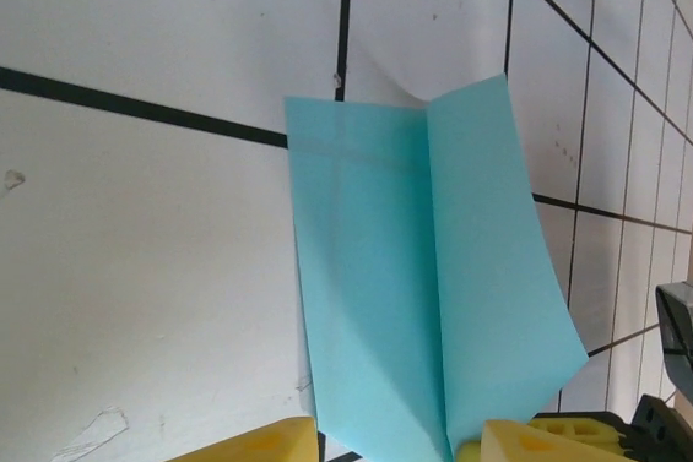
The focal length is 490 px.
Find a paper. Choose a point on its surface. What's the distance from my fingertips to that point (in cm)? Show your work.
Where the fingertips would meet: pixel (397, 442), depth ~ 9.4 cm
Paper: pixel (426, 349), depth ~ 19.1 cm
Forward = object depth - fingertip depth = 19.1 - 9.4 = 9.7 cm
Right of the fingertips ~ 1.3 cm
Down from the fingertips ~ -0.1 cm
Straight-line distance = sqrt(forward**2 + right**2 + down**2) = sqrt(9.7**2 + 1.3**2 + (-0.1)**2) = 9.8 cm
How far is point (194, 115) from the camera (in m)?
0.113
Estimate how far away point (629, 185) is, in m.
0.379
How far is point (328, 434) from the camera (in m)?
0.155
